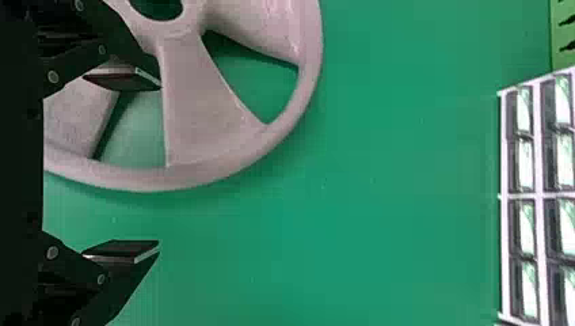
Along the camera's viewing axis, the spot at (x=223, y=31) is 271 mm out.
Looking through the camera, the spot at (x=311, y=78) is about 276 mm away.
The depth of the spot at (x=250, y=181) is 277 mm.
